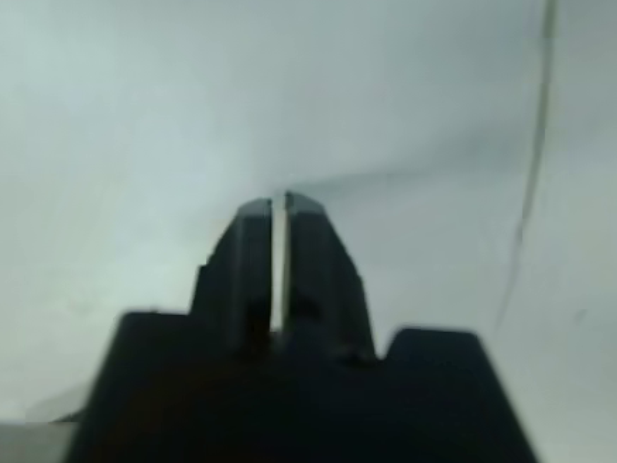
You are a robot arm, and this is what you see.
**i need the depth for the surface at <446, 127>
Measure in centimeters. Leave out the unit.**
12.3

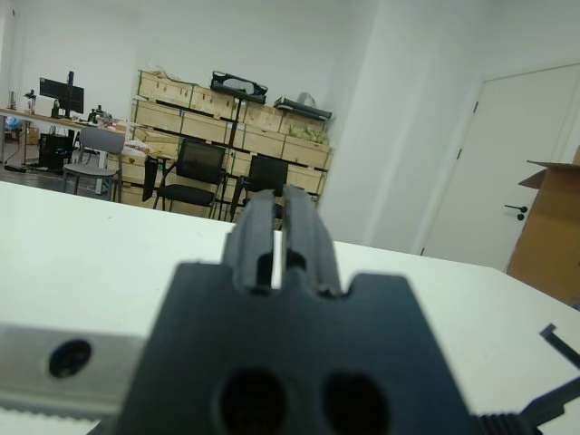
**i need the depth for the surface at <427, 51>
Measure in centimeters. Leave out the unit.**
238.0

